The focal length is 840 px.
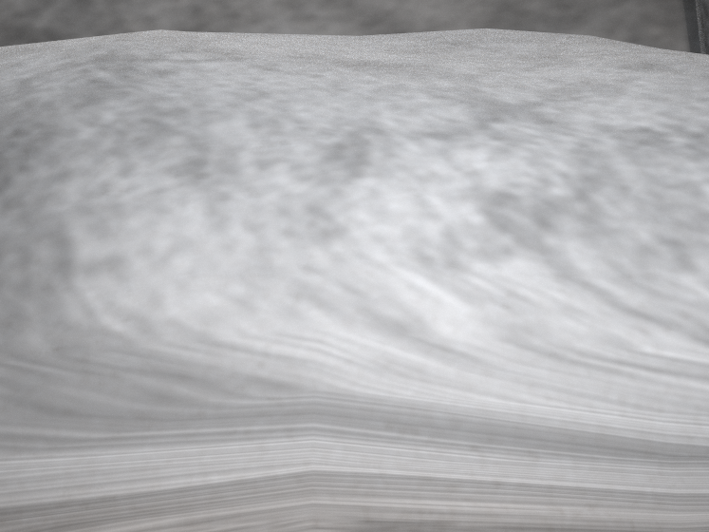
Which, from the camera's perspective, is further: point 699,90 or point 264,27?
point 264,27

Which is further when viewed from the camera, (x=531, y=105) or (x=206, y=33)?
(x=206, y=33)

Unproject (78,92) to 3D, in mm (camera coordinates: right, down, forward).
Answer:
(-65, -41, 199)

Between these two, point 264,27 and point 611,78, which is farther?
point 264,27

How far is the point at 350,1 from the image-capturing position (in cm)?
43

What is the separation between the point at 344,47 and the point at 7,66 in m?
0.10

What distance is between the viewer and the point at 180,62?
0.73 feet

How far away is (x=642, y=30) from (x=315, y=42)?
21cm

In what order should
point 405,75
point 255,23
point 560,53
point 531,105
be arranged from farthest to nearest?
point 255,23, point 560,53, point 405,75, point 531,105

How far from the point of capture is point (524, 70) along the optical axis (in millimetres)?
241

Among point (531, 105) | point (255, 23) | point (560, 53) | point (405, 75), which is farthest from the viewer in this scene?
point (255, 23)

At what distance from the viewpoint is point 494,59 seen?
10.2 inches

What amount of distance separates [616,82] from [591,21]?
222mm

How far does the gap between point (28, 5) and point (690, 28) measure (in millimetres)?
347

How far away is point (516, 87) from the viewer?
218 mm

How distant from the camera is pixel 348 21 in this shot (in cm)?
43

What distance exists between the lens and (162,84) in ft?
0.67

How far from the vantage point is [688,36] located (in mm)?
416

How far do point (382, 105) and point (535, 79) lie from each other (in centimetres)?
6

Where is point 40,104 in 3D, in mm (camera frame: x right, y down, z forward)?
(-73, -38, 198)

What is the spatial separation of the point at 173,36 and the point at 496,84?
10 cm

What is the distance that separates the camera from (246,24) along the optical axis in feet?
1.43

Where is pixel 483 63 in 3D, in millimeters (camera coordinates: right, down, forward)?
(39, -62, 251)
